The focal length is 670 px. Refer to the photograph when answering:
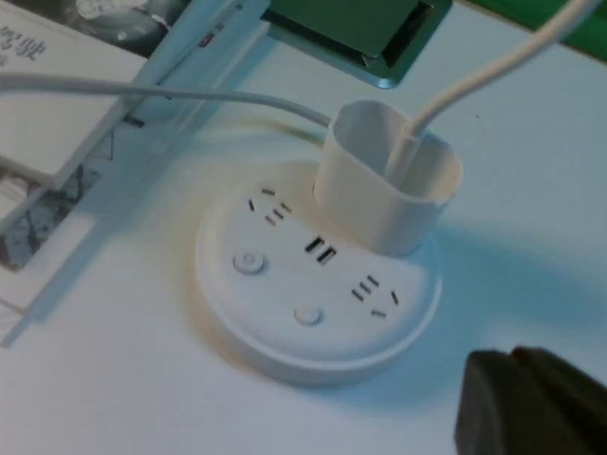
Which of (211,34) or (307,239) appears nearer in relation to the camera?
(307,239)

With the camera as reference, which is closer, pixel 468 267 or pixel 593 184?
pixel 468 267

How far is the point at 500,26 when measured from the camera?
0.517m

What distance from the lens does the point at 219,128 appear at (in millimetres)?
428

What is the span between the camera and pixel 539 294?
1.299 ft

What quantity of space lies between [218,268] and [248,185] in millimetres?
55

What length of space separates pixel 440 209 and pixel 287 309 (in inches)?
3.52

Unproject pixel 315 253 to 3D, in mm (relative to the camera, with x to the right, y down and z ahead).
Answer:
(6, 14, 353)

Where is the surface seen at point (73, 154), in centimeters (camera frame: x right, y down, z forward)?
(-12.5, -4.0, 35.7)

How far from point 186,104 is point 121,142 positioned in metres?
0.051

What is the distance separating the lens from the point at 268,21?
0.471 metres

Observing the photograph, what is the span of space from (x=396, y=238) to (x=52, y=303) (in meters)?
0.185

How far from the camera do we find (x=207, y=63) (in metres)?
0.442

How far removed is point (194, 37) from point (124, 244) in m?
0.148

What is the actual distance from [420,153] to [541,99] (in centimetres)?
19.3

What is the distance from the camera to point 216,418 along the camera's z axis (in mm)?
332

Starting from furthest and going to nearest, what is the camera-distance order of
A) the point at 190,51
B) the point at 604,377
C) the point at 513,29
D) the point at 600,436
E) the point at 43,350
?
the point at 513,29 → the point at 190,51 → the point at 604,377 → the point at 43,350 → the point at 600,436

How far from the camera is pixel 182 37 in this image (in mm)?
418

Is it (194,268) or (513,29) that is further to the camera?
(513,29)

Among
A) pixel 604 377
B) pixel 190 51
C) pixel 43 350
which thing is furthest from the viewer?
pixel 190 51

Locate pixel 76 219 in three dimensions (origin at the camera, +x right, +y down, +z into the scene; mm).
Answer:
(-129, -5, 375)

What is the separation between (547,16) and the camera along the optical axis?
1.656 feet

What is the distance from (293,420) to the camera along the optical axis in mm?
337
